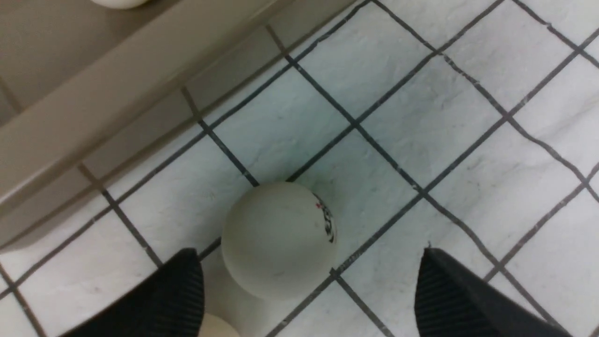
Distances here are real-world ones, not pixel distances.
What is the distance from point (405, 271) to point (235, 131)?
3.47 inches

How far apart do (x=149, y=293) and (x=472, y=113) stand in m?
0.144

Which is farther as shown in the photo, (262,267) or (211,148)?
(211,148)

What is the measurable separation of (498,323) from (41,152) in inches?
3.59

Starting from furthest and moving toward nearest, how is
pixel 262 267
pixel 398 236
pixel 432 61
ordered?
pixel 432 61, pixel 398 236, pixel 262 267

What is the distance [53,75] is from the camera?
7.12 inches

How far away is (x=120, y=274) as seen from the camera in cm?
16.0

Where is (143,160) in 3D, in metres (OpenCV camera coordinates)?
(-0.064, -0.006, 0.172)

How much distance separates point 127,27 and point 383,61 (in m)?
0.113

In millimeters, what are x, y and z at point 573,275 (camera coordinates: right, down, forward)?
(101, 38, 157)

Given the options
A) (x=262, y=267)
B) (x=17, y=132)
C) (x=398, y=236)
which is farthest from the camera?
(x=398, y=236)

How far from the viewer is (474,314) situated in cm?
8.5

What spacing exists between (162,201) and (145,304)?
88 mm

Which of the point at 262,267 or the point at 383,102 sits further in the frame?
the point at 383,102

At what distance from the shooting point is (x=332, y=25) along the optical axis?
19.1 cm

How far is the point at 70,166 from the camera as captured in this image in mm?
84

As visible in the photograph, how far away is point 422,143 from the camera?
174 mm

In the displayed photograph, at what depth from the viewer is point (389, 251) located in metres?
0.161

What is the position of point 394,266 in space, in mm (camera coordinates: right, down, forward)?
(35, 35, 159)

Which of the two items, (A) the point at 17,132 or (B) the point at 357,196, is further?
(B) the point at 357,196

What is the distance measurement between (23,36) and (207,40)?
5.81 inches

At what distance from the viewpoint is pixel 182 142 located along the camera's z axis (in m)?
0.177

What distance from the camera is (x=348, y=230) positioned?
0.539 feet
